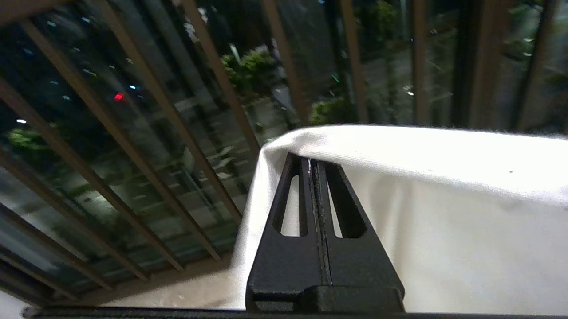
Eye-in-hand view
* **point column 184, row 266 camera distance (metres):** 0.967
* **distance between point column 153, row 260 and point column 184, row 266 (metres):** 0.107
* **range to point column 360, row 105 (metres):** 0.689
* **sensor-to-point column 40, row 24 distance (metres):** 0.506
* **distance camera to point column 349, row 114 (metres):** 0.706
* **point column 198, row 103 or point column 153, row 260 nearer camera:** point column 198, row 103
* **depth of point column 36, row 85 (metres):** 0.573
